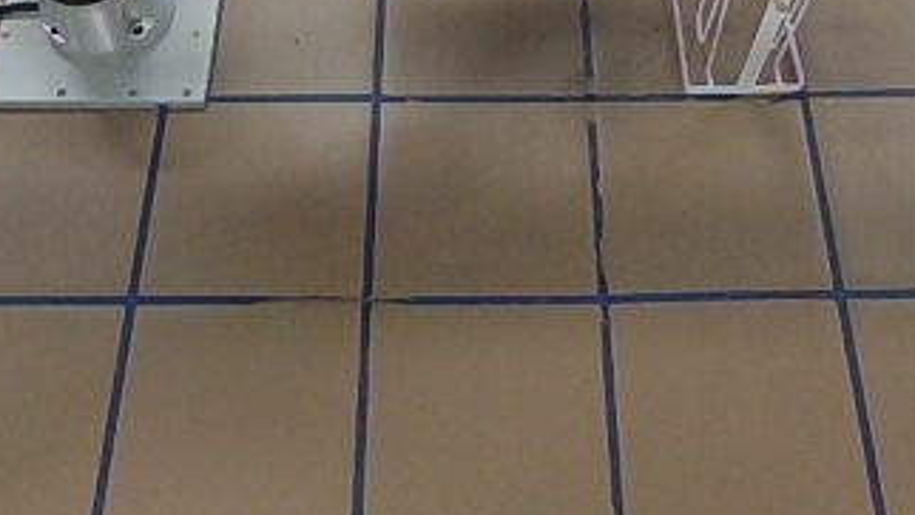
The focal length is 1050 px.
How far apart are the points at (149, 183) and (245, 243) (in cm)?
13.3
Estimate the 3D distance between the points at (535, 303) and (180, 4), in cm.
54.2
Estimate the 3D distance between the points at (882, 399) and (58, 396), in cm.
79.3
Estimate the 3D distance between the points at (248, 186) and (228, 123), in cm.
8.3
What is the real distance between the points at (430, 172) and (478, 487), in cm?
33.6
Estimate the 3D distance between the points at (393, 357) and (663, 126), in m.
0.39
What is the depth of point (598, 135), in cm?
115.1
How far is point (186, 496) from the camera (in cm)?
96.9
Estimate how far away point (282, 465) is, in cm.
98.1
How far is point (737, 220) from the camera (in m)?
1.10
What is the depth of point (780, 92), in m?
1.18
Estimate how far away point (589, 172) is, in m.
1.13
